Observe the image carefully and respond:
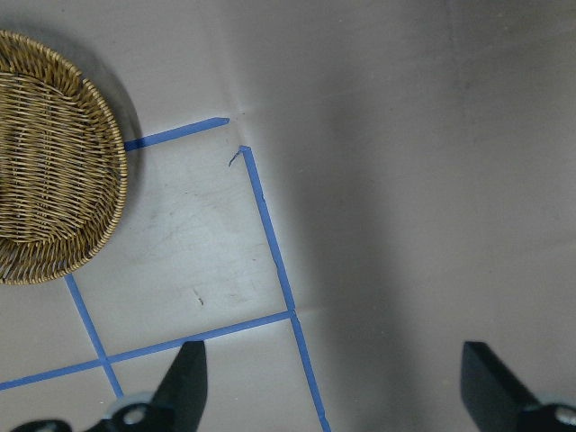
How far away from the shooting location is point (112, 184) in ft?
1.430

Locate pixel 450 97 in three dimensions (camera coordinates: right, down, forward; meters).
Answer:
(0.164, -0.125, 0.445)

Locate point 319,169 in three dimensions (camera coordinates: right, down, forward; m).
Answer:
(0.026, -0.050, 0.461)

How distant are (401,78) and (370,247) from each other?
18.9 centimetres

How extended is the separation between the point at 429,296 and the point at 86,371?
432mm

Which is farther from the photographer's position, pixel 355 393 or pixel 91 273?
pixel 355 393

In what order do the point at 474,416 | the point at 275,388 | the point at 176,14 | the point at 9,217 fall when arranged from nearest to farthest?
the point at 474,416, the point at 176,14, the point at 9,217, the point at 275,388

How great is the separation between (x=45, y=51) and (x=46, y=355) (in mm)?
354

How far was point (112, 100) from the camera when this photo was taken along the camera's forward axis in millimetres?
432

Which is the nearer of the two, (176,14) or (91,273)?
(176,14)

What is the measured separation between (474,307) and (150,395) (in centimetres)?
42.1

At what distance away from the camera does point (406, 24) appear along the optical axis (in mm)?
422

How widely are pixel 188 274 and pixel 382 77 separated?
0.306m

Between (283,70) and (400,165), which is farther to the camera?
(400,165)

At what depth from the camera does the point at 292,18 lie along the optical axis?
0.417 m

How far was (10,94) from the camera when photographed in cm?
42.2

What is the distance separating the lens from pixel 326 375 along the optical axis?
53.3 cm

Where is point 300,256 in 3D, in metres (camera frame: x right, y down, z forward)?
(0.005, 0.047, 0.488)

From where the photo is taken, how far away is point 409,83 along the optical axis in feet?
1.440

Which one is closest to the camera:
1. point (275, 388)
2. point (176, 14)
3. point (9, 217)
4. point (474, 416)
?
point (474, 416)

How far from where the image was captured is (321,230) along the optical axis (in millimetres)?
481

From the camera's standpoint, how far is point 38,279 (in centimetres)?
44.3
